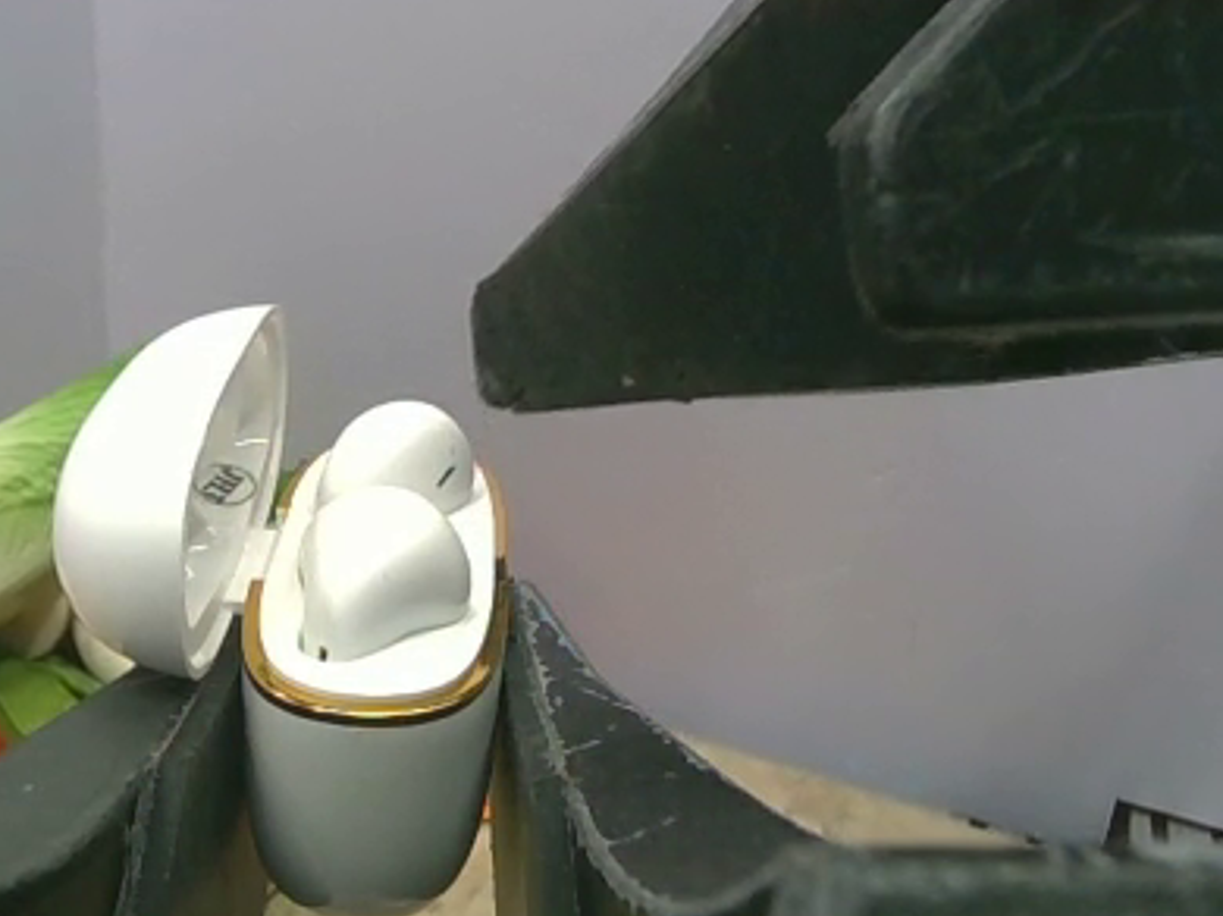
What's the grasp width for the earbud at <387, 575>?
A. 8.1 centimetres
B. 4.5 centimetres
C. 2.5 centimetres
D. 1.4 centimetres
D

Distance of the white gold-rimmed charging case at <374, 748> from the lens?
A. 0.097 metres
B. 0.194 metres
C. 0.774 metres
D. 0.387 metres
A

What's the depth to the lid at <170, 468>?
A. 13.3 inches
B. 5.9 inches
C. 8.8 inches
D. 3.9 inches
D

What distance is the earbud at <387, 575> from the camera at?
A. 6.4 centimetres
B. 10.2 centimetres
B

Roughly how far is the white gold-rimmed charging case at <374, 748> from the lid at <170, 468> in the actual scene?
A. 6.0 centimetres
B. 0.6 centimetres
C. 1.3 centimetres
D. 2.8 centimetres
D

